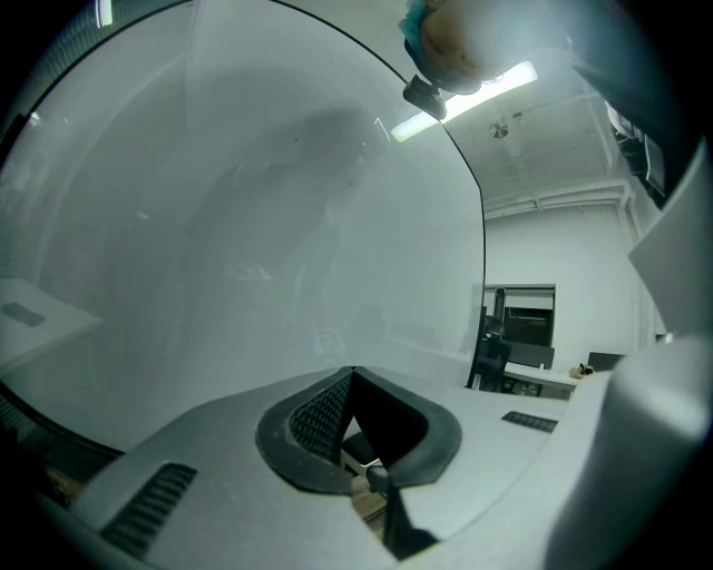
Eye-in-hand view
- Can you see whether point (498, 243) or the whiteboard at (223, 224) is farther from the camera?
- Point (498, 243).
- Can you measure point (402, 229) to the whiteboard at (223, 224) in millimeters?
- 203 mm.
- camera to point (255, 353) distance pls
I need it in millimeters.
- 114 mm.
